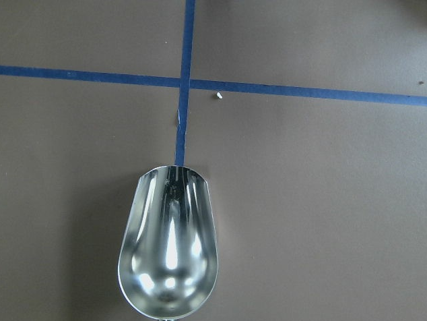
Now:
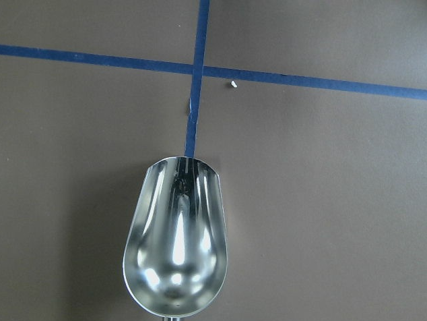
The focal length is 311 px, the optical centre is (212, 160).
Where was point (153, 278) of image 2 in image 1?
[147, 283]
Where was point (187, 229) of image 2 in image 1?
[179, 235]
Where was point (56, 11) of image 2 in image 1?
[50, 32]
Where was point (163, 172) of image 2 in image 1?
[154, 181]
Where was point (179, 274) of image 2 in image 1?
[172, 278]
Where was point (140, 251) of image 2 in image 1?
[134, 257]
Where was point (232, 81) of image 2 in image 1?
[218, 92]
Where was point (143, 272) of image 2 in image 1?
[138, 277]
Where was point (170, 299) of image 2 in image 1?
[164, 302]
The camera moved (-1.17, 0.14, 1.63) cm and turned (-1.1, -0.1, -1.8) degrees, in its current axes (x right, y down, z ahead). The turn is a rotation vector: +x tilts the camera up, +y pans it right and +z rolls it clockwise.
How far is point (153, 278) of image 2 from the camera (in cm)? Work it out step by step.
Same point in image 1: (147, 283)
Lens distortion: small
Corrected for the turn = (147, 283) rotated by (1.1, 0.1, 1.8) degrees = (144, 274)
Parallax in x = 144 − 153 = -9 px, too small to triangulate
Depth by eye ≈ 29.8 cm
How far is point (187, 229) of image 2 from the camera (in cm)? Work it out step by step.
Same point in image 1: (179, 235)
Lens distortion: small
Corrected for the turn = (179, 235) rotated by (1.1, 0.1, 1.8) degrees = (177, 228)
Parallax in x = 177 − 187 = -10 px
Pixels from centre = 177 − 212 = -35 px
Depth = (focal length × move right − pixels from centre × move ahead) / parallax = (311 × (-1.17) − (-35) × 1.63) / (-10) = (-363.87 − (-57.05)) / (-10) = -306.82 / (-10) = 30.7 cm
